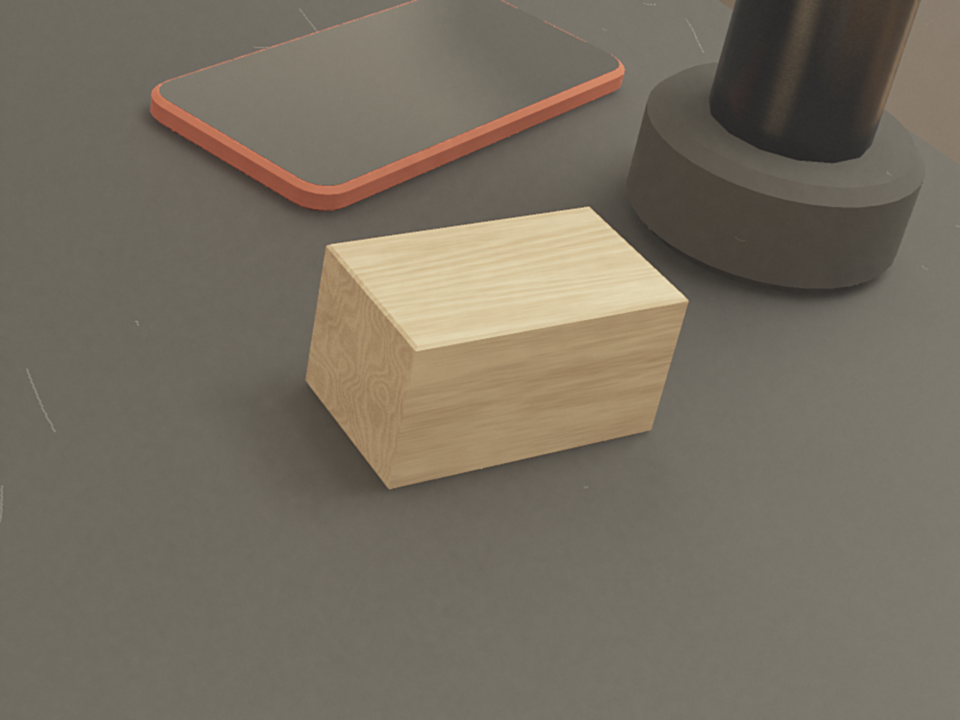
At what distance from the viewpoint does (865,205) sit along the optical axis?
1.658 feet

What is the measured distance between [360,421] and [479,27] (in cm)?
23.2

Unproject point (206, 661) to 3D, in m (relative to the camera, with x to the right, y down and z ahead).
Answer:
(-0.054, 0.060, 0.361)

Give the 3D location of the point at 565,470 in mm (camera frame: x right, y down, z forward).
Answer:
(20, 26, 433)

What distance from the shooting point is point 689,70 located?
550mm

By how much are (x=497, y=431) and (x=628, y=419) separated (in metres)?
0.039

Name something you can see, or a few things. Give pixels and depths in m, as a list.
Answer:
- block (490,342): 0.403 m

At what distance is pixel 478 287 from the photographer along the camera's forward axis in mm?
417

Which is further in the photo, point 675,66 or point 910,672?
point 675,66

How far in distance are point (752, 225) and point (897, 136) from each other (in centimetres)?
6.4

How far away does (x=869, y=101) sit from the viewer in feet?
1.668

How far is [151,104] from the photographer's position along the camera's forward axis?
536 mm

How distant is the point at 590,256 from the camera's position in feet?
1.436

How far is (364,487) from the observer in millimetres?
414

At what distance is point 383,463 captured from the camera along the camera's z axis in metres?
0.414

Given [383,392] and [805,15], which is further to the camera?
[805,15]

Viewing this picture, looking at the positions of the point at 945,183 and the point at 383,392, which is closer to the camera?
the point at 383,392

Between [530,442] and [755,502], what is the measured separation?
5.6cm
